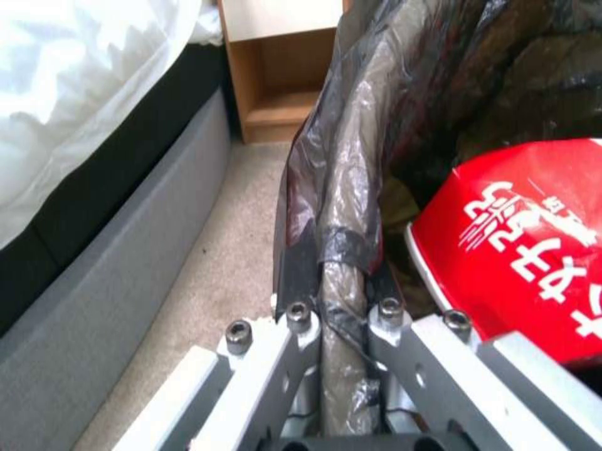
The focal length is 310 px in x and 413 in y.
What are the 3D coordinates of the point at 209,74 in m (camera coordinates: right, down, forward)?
(-0.268, -0.338, 0.903)

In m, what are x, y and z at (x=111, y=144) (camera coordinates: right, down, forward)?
(-0.333, -0.109, 0.533)

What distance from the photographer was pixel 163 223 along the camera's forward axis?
2.157 ft

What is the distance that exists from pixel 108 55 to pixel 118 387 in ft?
1.450

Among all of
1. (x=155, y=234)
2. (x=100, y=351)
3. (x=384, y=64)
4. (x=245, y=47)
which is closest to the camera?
(x=384, y=64)

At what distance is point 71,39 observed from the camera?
16.61 inches

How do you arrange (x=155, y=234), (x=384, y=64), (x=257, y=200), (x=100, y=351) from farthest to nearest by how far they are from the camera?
(x=257, y=200), (x=155, y=234), (x=100, y=351), (x=384, y=64)

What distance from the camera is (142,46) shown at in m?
0.548

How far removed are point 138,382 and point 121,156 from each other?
319mm

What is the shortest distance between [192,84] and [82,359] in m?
0.548

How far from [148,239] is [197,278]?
0.154m

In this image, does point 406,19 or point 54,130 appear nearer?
point 406,19

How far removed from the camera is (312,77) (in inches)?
52.71

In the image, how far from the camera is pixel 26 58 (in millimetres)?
372

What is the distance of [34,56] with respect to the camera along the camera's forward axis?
1.245ft

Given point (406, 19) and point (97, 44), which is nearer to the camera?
point (406, 19)

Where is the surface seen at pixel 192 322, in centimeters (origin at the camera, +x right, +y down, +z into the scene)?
(-23.1, 15.5, 65.1)

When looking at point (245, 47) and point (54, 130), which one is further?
point (245, 47)

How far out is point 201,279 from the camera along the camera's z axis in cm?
73.3

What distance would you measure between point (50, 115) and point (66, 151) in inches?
1.72

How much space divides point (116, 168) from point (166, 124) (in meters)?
0.171

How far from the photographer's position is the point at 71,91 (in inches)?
16.84

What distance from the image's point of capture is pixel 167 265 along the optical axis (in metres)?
0.678
